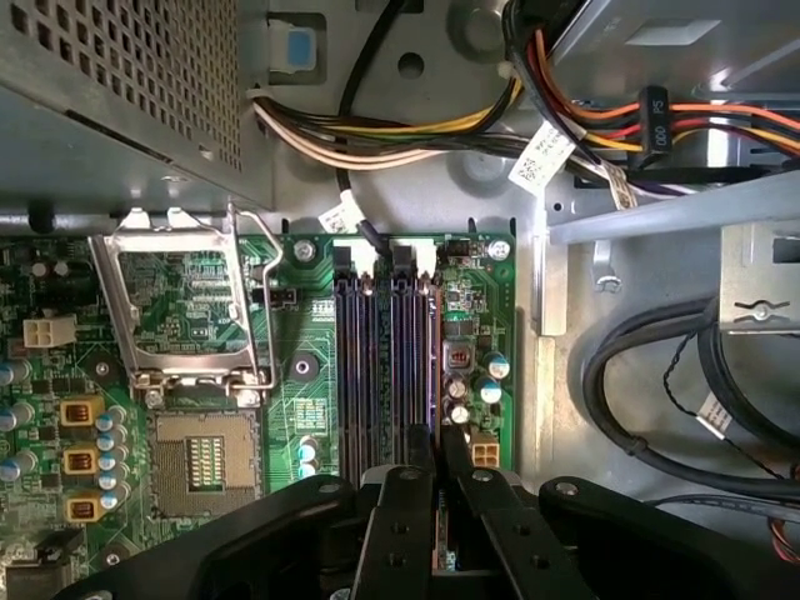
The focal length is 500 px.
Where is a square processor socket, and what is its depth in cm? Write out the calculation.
Location: (204, 455)
Endpoints: (152, 465), (258, 462)
Size in pixels = sqrt((258 - 152)^2 + (465 - 462)^2) = 106 px
True size ≈ 4.0 cm
Distance from the camera = focal length * true size / size in pixels = 500 * 4.0 / 106 = 18.9 cm
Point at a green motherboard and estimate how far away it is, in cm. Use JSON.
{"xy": [176, 461], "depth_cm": 18.7}
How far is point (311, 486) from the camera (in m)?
0.111
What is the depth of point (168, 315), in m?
0.183
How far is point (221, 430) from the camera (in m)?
0.186
